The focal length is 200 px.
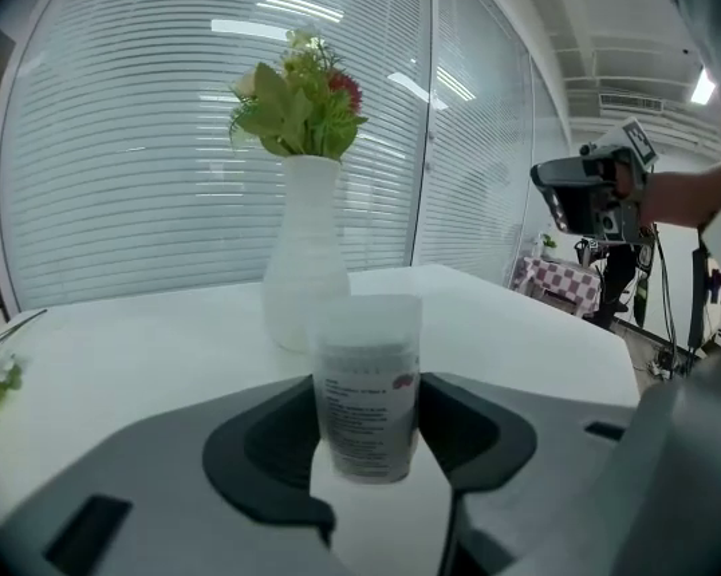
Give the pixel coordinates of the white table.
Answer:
(146, 343)

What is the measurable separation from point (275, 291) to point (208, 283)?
292 millimetres

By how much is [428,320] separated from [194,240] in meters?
0.460

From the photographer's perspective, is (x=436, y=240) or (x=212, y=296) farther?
(x=436, y=240)

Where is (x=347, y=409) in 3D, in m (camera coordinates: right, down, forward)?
(-0.005, 0.045, 0.070)

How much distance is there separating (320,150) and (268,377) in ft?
0.738

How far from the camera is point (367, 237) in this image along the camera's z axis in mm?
542

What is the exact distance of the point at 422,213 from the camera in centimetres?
60.4

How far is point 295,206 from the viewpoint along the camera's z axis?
0.570 ft

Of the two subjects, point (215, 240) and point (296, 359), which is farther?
point (215, 240)

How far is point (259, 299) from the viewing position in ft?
1.120

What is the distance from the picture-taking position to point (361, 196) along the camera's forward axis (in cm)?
49.1

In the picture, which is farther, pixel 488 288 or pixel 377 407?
pixel 488 288

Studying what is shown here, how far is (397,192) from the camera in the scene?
0.543 meters

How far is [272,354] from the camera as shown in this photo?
0.735ft

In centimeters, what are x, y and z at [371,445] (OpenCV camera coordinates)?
(0.4, 6.5, 7.1)

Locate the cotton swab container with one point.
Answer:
(369, 389)

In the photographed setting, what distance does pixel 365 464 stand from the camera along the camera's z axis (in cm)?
7.4

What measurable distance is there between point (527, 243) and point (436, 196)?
54.05 inches
